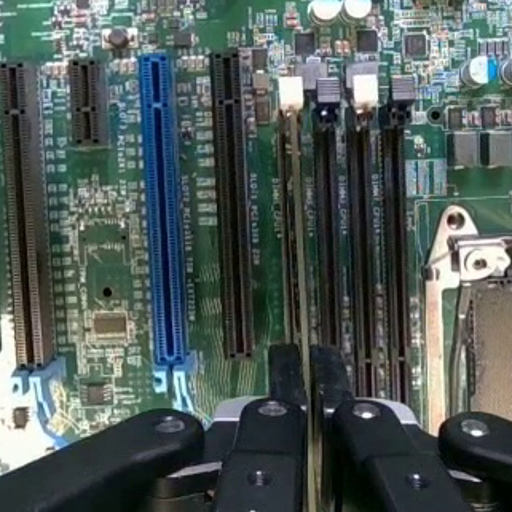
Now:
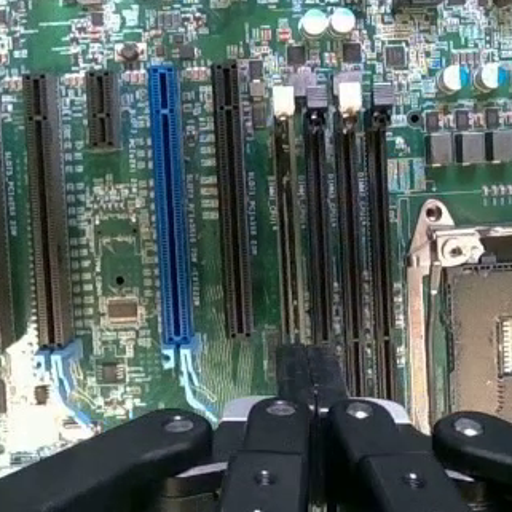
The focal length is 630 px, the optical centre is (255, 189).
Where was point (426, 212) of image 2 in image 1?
[447, 220]
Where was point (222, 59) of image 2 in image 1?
[222, 47]
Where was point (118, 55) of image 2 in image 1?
[106, 41]
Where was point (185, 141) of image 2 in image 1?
[180, 138]
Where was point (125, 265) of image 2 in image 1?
[112, 276]
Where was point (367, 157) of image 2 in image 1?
[383, 157]
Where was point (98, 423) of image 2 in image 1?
hidden
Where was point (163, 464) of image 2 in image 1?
on the gripper
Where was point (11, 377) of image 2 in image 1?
out of view
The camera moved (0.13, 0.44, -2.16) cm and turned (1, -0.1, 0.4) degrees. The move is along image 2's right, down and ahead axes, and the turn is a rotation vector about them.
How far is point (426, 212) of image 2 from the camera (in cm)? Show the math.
Same point in image 1: (447, 220)
Lens distortion: small
Without the rotation = (447, 220) rotated by (-1, 0.1, -0.4) degrees = (449, 230)
Shift in x = 449 − 426 = 23 px
Pixels from centre = 449 − 255 = 194 px
Depth = (focal length × move right − pixels from centre × move ahead) ÷ shift = (630 × 0.13 − 194 × (-2.16)) ÷ 23 = (81.9 − (-419.04)) ÷ 23 = 500.94 ÷ 23 = 21.8 cm
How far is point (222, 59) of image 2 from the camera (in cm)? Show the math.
Same point in image 1: (222, 47)
Lens distortion: small
Without the rotation = (222, 47) rotated by (-1, 0.1, -0.4) degrees = (222, 59)
Shift in x = 222 − 222 = 0 px, too small to triangulate
Depth ≈ 21.3 cm
